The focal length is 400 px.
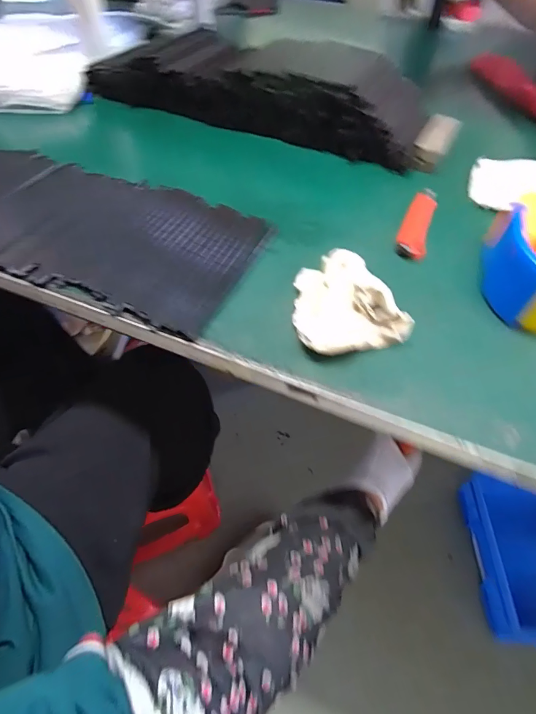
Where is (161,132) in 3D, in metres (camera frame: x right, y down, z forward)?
(-0.166, -0.355, 0.611)

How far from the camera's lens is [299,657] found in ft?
0.89

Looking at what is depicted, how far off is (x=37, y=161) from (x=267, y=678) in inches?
22.39

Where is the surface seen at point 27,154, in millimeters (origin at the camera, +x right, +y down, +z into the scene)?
(-300, -257, 495)

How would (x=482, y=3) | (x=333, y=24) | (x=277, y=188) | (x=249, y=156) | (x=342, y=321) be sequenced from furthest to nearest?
1. (x=333, y=24)
2. (x=482, y=3)
3. (x=249, y=156)
4. (x=277, y=188)
5. (x=342, y=321)

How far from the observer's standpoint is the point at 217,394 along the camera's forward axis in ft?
3.78

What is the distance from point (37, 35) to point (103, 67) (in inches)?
7.20

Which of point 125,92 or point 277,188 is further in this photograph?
point 125,92

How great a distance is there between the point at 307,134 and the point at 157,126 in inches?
10.00

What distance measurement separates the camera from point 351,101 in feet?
1.55

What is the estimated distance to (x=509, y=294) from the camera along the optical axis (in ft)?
1.03

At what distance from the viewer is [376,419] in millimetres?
279

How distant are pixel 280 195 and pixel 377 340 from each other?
0.795 ft

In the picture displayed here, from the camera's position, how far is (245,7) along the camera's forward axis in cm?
101.1

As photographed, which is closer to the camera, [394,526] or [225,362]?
[225,362]

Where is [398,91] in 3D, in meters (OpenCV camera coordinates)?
(0.186, -0.378, 0.535)

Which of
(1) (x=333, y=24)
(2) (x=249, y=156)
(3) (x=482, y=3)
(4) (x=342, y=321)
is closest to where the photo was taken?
(4) (x=342, y=321)

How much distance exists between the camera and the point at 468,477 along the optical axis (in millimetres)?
990

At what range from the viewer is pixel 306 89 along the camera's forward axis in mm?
490

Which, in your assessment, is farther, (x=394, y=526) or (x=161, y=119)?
(x=394, y=526)

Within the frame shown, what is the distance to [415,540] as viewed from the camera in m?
1.02

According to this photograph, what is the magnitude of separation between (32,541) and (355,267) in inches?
14.19

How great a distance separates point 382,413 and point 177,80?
56.2 centimetres
